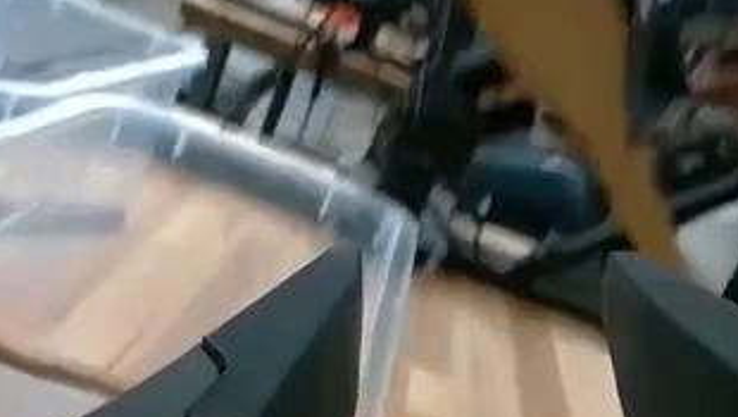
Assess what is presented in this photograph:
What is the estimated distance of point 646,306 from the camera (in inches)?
3.42

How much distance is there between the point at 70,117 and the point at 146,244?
22.2 centimetres

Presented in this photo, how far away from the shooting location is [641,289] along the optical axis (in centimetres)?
8.9

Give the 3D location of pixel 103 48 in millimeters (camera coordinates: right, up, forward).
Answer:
(-217, 131, 637)

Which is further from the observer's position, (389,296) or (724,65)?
(724,65)

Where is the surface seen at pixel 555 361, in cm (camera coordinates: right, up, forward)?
(18.5, -15.0, 76.2)

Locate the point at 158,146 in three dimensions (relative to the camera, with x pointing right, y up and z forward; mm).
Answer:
(-129, 39, 481)

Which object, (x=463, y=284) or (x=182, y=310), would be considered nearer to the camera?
(x=182, y=310)

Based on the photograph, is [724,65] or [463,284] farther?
[463,284]

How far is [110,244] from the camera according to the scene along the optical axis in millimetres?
603

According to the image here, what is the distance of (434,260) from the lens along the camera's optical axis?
87.6 cm

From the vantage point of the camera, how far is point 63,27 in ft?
2.119

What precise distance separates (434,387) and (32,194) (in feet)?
1.135

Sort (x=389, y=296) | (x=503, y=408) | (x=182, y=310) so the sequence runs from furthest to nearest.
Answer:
(x=503, y=408) > (x=182, y=310) > (x=389, y=296)

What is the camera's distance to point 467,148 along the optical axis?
2.504 ft

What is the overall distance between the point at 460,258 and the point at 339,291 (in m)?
0.814

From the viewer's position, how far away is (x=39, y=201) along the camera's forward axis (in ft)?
1.408

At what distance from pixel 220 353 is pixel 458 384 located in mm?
593

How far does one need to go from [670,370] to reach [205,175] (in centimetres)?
42.9

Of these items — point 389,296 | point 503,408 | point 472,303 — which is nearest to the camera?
point 389,296

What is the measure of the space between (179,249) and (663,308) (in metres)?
0.594

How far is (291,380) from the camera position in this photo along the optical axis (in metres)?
0.071

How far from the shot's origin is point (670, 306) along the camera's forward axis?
3.28 inches
